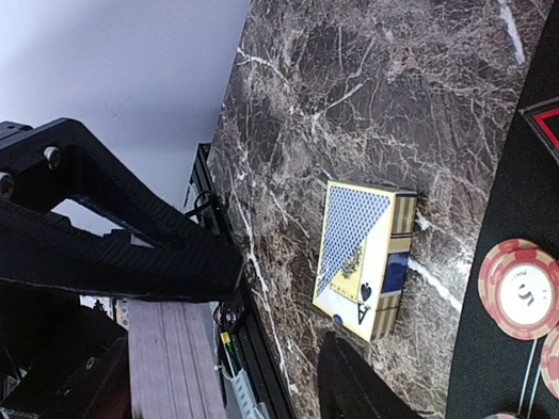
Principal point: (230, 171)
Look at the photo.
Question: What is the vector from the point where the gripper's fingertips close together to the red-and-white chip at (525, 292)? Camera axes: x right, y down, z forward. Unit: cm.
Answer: (12.4, -0.1, 2.0)

